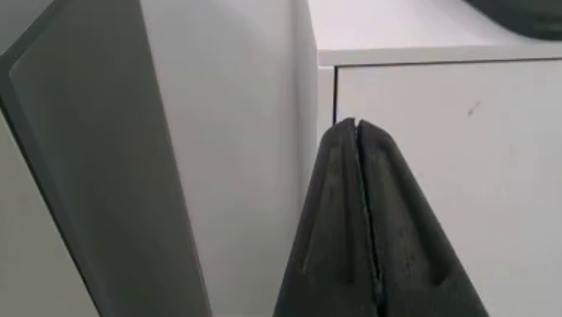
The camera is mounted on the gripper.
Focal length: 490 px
Operator: Tell me how far into the scene the spot at pixel (70, 33) sits, measured from the camera.
Options: 196 centimetres | 57 centimetres | 30 centimetres | 106 centimetres
Robot: 30 centimetres
Operator: Tell me how far into the scene the spot at pixel (8, 186) sits, measured from the camera.
Options: 17 centimetres | 28 centimetres | 45 centimetres
Robot: 28 centimetres
Operator: Tell me how far into the scene the spot at pixel (449, 75) sits, measured from the camera.
Options: 14 centimetres | 39 centimetres | 9 centimetres | 24 centimetres
Robot: 24 centimetres
Operator: Tell me how far into the scene the spot at pixel (277, 126) sits, measured from the camera.
Options: 54 centimetres | 36 centimetres
Robot: 54 centimetres
Operator: Tell me how far into the scene the spot at pixel (11, 65) sits, measured from the camera.
Options: 24 centimetres | 40 centimetres | 66 centimetres
Robot: 24 centimetres
Operator: Tell me how far into the scene the spot at pixel (474, 23) sits, measured from the camera.
Options: 24 centimetres | 13 centimetres | 46 centimetres
Robot: 24 centimetres
Operator: At what distance from the camera does the spot at pixel (519, 283) appear?
Options: 14 centimetres | 56 centimetres | 35 centimetres | 22 centimetres
Robot: 35 centimetres
Operator: Estimate, in the real 3D scene, the distance from the spot at pixel (8, 186) to the spot at pixel (11, 65).
Options: 2 centimetres | 14 centimetres | 4 centimetres | 7 centimetres
Robot: 7 centimetres
